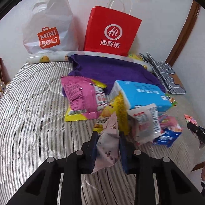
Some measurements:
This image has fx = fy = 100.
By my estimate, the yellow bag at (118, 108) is 16.5 cm from the camera.
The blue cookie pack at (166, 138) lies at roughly 16.5 cm from the camera.
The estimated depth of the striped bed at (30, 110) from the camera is 17.9 cm.
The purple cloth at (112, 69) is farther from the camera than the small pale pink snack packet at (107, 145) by 29.0 cm.
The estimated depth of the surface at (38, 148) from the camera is 13.1 cm.
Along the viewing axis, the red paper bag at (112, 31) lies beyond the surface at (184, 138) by 14.2 cm.
